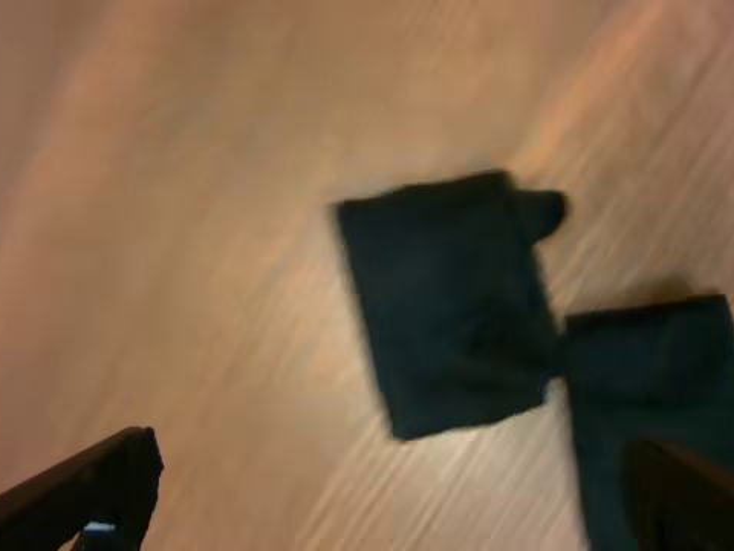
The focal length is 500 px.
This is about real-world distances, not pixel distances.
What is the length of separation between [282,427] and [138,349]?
141mm

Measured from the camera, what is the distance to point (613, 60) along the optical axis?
12.53 inches

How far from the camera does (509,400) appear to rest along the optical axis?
324mm

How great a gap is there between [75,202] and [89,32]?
148 mm

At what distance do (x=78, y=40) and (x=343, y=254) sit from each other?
1.011 feet

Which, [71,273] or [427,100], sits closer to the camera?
[427,100]

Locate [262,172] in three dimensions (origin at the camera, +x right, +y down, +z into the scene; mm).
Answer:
(-81, -80, 389)

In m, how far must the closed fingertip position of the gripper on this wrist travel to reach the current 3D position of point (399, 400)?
0.252

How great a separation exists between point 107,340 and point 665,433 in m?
0.427

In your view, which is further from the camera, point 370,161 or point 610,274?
point 370,161

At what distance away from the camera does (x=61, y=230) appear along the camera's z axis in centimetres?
44.2

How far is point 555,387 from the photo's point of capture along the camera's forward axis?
12.95 inches

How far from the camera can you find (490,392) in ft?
1.069

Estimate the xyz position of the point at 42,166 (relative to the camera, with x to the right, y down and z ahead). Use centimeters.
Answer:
(-28.8, -9.7, 44.9)

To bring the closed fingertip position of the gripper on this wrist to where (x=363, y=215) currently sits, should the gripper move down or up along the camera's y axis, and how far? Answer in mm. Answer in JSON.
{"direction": "up", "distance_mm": 77}

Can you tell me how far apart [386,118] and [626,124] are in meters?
0.163

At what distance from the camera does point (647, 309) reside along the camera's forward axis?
307 mm

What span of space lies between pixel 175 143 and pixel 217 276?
0.380 feet

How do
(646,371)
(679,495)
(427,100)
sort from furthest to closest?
1. (427,100)
2. (646,371)
3. (679,495)

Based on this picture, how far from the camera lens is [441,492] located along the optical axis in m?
0.351

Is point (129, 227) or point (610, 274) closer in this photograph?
point (610, 274)

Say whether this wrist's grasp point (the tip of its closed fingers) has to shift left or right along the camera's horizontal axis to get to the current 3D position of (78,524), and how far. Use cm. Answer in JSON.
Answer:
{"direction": "left", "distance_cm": 4.7}

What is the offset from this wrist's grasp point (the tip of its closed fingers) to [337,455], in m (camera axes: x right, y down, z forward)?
(-0.026, 0.100, 0.277)

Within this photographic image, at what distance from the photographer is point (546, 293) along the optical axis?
0.330m

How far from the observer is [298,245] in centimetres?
38.1

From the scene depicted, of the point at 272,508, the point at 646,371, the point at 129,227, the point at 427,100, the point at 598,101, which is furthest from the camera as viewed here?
the point at 129,227

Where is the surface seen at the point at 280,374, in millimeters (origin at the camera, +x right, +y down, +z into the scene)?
(-66, 76, 385)
